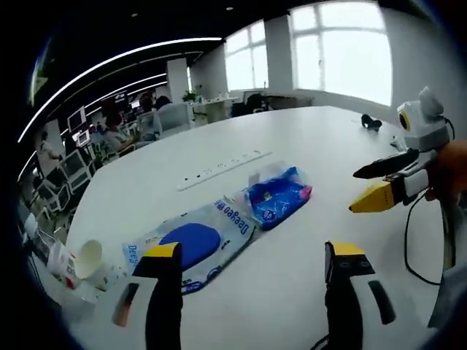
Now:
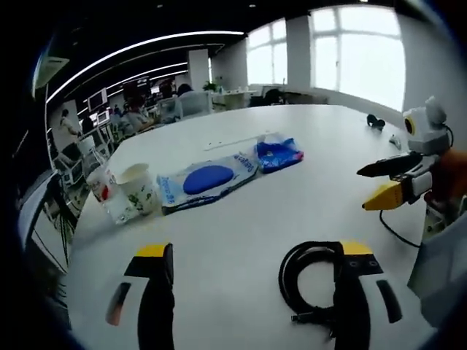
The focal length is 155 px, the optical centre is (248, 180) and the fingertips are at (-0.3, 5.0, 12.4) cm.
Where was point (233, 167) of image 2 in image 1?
[218, 226]
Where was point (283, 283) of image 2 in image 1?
out of view
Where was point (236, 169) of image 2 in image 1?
[222, 230]
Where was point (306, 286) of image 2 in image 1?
out of view
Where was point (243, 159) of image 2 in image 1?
[231, 211]
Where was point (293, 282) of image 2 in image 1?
out of view
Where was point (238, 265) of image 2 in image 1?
out of view
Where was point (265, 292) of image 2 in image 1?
out of view
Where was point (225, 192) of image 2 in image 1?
[214, 275]
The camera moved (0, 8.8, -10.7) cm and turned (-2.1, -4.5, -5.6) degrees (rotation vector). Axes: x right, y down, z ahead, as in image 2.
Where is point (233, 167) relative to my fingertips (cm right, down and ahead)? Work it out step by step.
Match in image 1: (218, 226)
Lens distortion: small
Corrected for the turn = (218, 226) rotated by (2.1, 4.5, 5.6) degrees = (227, 217)
Parallax in y = 217 − 167 = 50 px
Pixels from centre = 217 − 180 = 37 px
Depth = (focal length × move down − pixels from centre × move ahead) ÷ parallax = (155 × 8.8 − 37 × (-10.7)) ÷ 50 = (1364 − (-395.9)) ÷ 50 = 1759.9 ÷ 50 = 35.2 cm
Right of the camera ≈ -3.6 cm
Down from the camera ≈ -2.9 cm
From the fingertips = (right, down, depth) − fingertips = (-3.6, -2.9, 35.2) − (-0.3, 5.0, 12.4) = (-3.3, -7.9, 22.8) cm
If I closed now, would that point be between the fingertips? no
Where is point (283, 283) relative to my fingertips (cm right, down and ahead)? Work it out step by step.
Match in image 1: out of view, so can't triangulate
Depth ≈ 14.7 cm
Right of the camera ≈ 4.1 cm
Down from the camera ≈ 12.0 cm
From the fingertips = (right, down, depth) − fingertips = (4.1, 12.0, 14.7) − (-0.3, 5.0, 12.4) = (4.4, 7.0, 2.3) cm
If I closed now, would that point be between the fingertips? no
